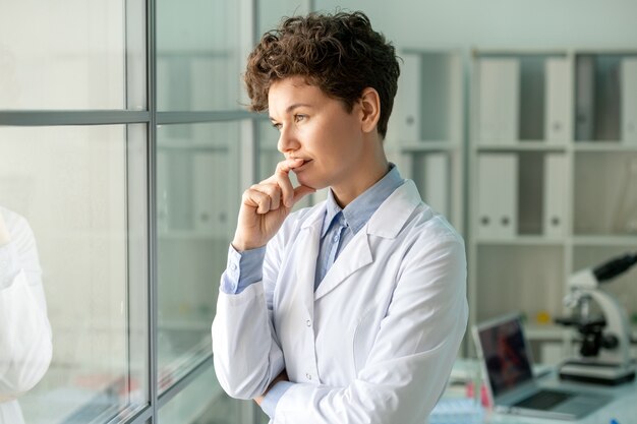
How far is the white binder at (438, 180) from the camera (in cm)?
446.1
